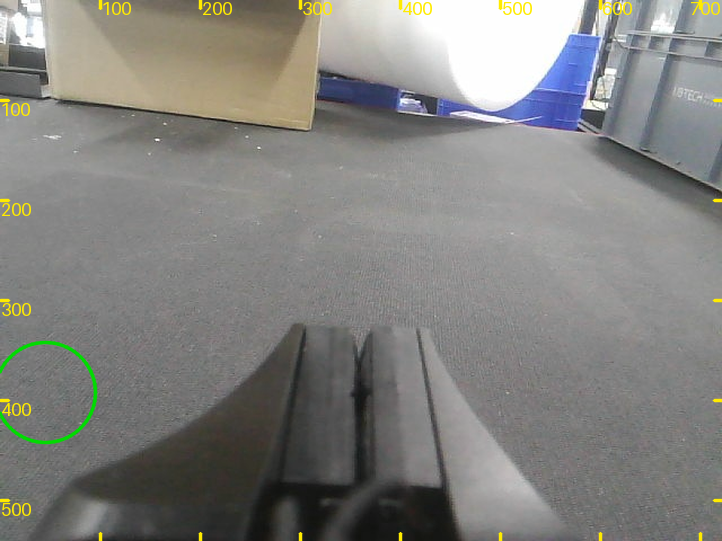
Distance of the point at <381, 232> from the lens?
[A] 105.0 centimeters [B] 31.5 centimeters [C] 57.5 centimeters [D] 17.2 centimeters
[C]

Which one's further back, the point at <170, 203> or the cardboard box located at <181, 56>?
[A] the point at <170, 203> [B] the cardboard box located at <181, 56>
[B]

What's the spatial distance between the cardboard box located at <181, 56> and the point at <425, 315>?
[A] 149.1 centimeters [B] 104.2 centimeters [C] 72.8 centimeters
[C]

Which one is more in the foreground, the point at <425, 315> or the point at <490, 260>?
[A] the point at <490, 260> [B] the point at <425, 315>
[B]

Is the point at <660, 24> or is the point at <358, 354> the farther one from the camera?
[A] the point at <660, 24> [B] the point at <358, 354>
[A]

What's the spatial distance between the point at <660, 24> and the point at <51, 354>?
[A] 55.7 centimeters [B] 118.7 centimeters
[B]

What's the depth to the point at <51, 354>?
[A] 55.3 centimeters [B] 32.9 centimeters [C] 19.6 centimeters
[B]

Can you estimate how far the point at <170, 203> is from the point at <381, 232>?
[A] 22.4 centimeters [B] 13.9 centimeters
[A]

